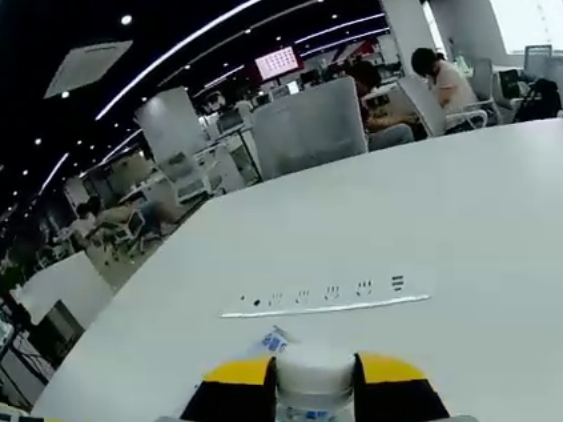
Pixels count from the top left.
greater camera distance (point (123,180), point (506,320)) - Point (123,180)
front-most of point (486,398), point (156,124) - Point (486,398)
far object point (309,333) vs point (497,314) - Point (309,333)
depth at point (226,350) - 221 millimeters
point (309,333)–point (123,180) distance - 3716 millimeters
point (506,320) ↔ point (486,398) distance - 40 millimeters
